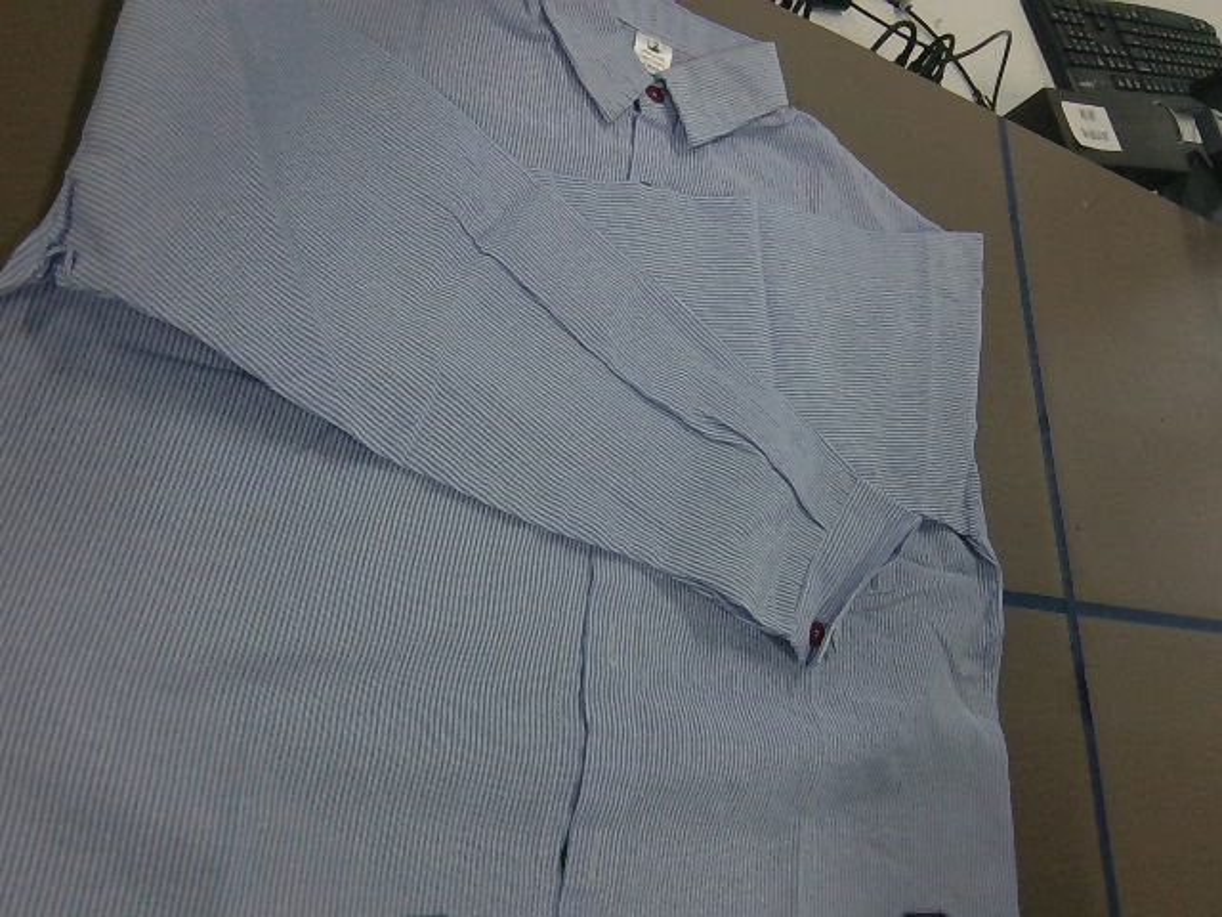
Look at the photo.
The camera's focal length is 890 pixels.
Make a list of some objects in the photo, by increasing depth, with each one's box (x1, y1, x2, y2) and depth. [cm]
blue striped shirt: [0, 0, 1016, 915]; 40.4 cm
black cable: [907, 34, 955, 82]; 77.1 cm
black electronic device: [1006, 88, 1199, 189]; 91.2 cm
black keyboard: [1023, 0, 1222, 97]; 101.2 cm

